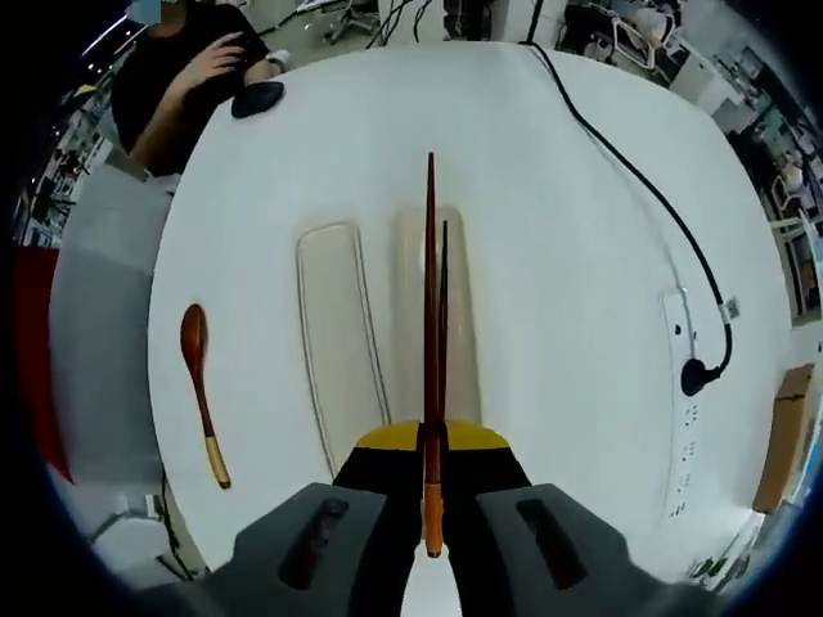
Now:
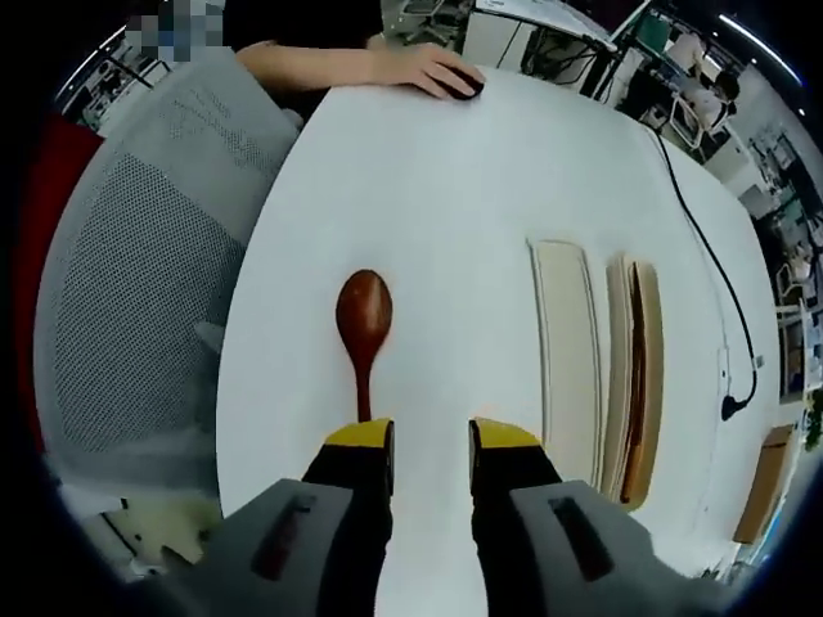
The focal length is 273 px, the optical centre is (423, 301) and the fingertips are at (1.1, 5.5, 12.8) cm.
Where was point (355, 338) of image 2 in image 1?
[190, 357]
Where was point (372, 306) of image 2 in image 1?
[194, 331]
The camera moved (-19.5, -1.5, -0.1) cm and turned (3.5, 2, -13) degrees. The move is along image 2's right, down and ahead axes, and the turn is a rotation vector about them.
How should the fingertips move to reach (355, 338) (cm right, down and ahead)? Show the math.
Same point in image 1: (190, 357)
Lens distortion: too large to triangulate
Depth ≈ 17.8 cm
Right of the camera = (x - centre x) × depth / focal length = (355 - 423) × 17.8 / 273 = -4.4 cm
Down from the camera = (y - centre y) × depth / focal length = (338 - 301) × 17.8 / 273 = 2.4 cm
Offset = (right, down, depth) - fingertips = (-4.4, 2.4, 17.8) - (1.1, 5.5, 12.8) = (-5.5, -3.1, 5.0) cm
Between the fingers? no
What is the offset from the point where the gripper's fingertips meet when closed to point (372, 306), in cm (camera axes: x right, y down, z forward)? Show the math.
Same point in image 1: (194, 331)
Lens distortion: too large to triangulate
Depth ≈ 18.4 cm
Right of the camera = (x - centre x) × depth / focal length = (372 - 423) × 18.4 / 273 = -3.4 cm
Down from the camera = (y - centre y) × depth / focal length = (306 - 301) × 18.4 / 273 = 0.3 cm
Offset = (right, down, depth) - fingertips = (-3.4, 0.3, 18.4) - (1.1, 5.5, 12.8) = (-4.5, -5.2, 5.6) cm
Between the fingers? no
